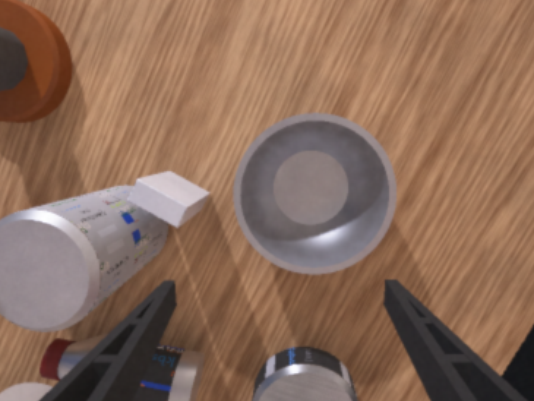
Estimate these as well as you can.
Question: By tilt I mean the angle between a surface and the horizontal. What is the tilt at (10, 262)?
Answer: about 0°

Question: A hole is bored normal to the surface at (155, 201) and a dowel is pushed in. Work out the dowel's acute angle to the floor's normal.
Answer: about 1°

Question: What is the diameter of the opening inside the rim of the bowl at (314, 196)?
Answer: about 3.9in

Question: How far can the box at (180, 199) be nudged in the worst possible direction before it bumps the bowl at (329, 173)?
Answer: about 1.0in

